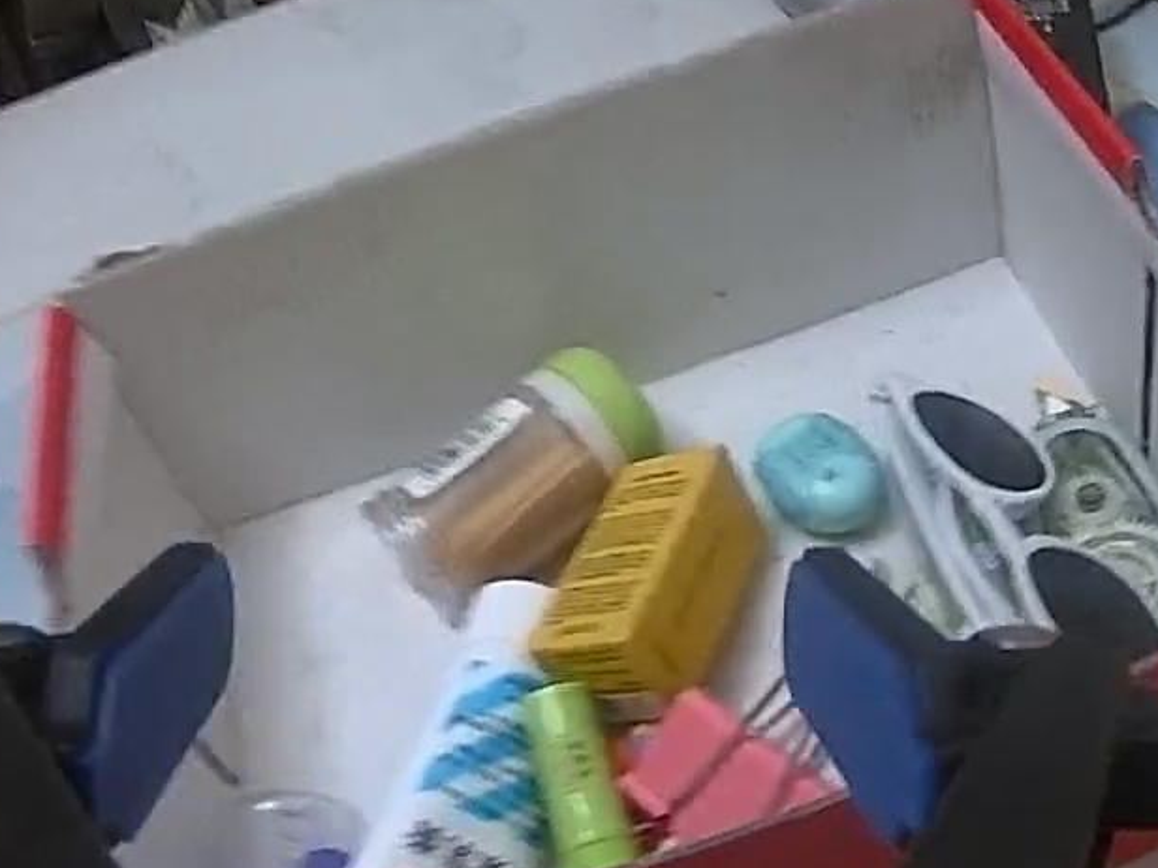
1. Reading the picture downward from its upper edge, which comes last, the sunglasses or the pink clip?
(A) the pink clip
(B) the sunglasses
(A) the pink clip
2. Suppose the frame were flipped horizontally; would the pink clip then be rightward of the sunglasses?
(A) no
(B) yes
(B) yes
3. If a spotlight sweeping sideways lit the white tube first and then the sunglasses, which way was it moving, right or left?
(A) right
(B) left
(A) right
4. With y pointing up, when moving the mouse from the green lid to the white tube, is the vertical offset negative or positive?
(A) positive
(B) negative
(B) negative
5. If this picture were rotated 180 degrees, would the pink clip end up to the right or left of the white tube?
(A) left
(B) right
(A) left
